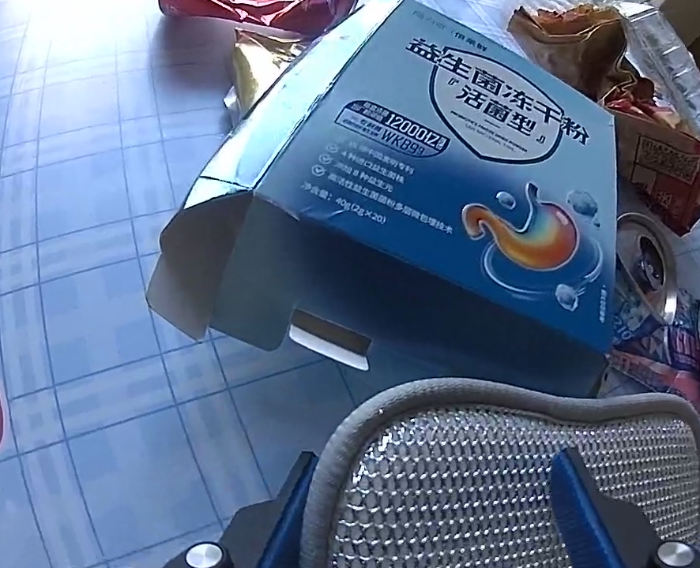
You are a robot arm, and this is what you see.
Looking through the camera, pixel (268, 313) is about 12.3 cm away.
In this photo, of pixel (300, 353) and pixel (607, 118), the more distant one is pixel (607, 118).
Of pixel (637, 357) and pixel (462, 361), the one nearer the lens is pixel (462, 361).
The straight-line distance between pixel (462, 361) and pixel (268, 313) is 5.3 cm.
